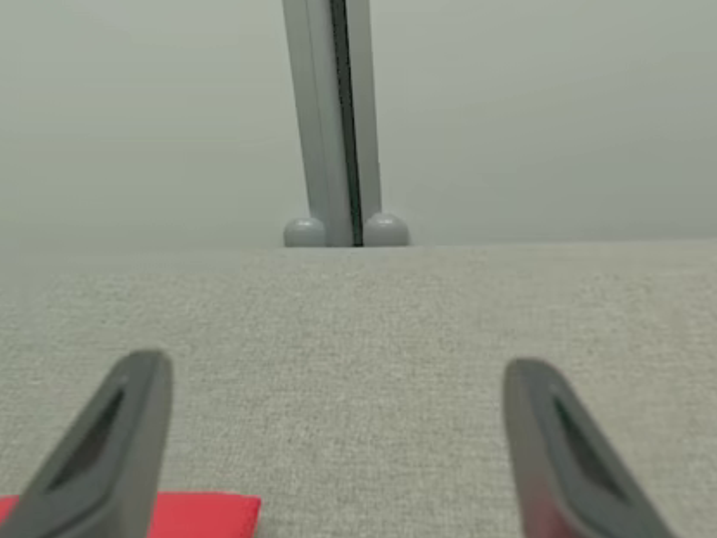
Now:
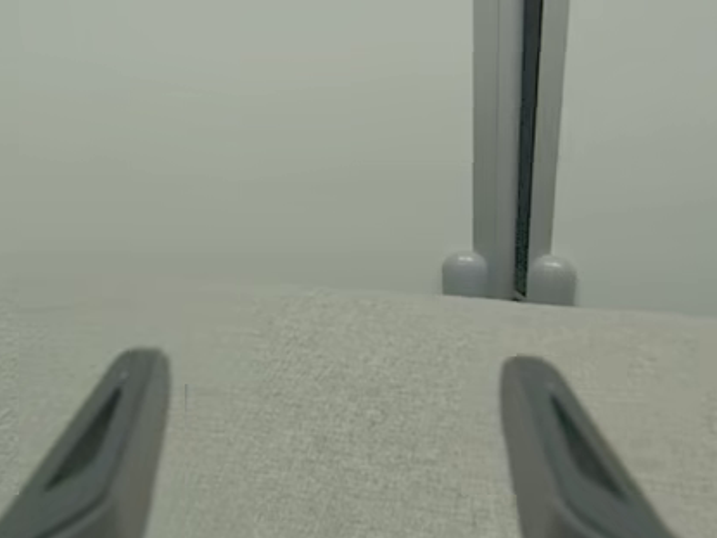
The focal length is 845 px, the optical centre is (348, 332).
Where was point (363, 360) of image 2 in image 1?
[179, 306]
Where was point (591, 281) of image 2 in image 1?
[421, 232]
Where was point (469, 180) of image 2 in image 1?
[298, 149]
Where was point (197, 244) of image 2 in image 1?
[44, 236]
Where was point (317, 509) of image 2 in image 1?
hidden
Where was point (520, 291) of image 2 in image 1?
[361, 251]
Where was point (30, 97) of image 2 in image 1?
out of view
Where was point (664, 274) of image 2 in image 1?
[487, 221]
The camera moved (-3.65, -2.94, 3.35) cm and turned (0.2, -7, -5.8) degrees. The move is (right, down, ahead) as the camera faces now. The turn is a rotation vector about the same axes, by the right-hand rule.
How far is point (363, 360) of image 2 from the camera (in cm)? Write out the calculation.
Same point in image 1: (179, 306)
Lens distortion: small
With the camera's turn undone = (179, 306) rotated by (-0.2, 7, 5.8) degrees = (287, 298)
Shift in x = 287 - 363 = -76 px
Pixels from centre = 287 - 348 = -61 px
Depth = (focal length · move right - pixels from centre · move ahead) / shift = (845 · (-3.65) - (-61) · 3.35) / (-76) = (-3084.25 - (-204.35)) / (-76) = -2879.9 / (-76) = 37.9 cm
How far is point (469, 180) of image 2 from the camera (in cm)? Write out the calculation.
Same point in image 1: (298, 149)
Lens distortion: small
With the camera's turn undone = (298, 149) rotated by (-0.2, 7, 5.8) degrees = (420, 153)
Shift in x = 420 - 469 = -49 px
Pixels from centre = 420 - 348 = 72 px
Depth = (focal length · move right - pixels from centre · move ahead) / shift = (845 · (-3.65) - 72 · 3.35) / (-49) = (-3084.25 - 241.2) / (-49) = -3325.45 / (-49) = 67.9 cm
